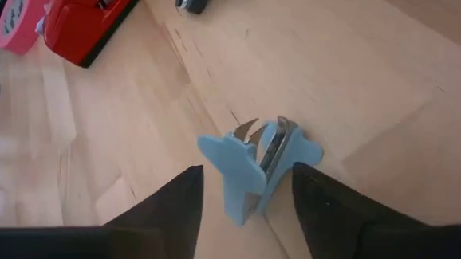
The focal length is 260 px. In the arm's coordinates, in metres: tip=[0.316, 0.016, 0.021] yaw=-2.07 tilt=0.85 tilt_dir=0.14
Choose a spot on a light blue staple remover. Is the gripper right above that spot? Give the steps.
Light blue staple remover: pixel (252, 178)
Going straight down, the gripper lands at: (250, 172)
Offset right in the image ≈ 0.004 m
Offset up in the image ≈ -0.003 m
Image right, in the arm's axes = (cos(yaw), sin(yaw)) = (cos(-2.07), sin(-2.07)) = (-0.479, -0.878)
Image up, in the arm's axes = (-sin(yaw), cos(yaw)) = (0.878, -0.479)
Move = offset right × image right + offset up × image up = 0.004 × (-0.479, -0.878) + (-0.003) × (0.878, -0.479) = (-0.005, -0.002) m
New position = tip + move = (0.316, 0.016) + (-0.005, -0.002) = (0.311, 0.014) m
Length of the move = √((-0.005)² + (-0.002)²) = 0.005 m
Lined up (within 0.02 m)? 0.005 < 0.02, so yes
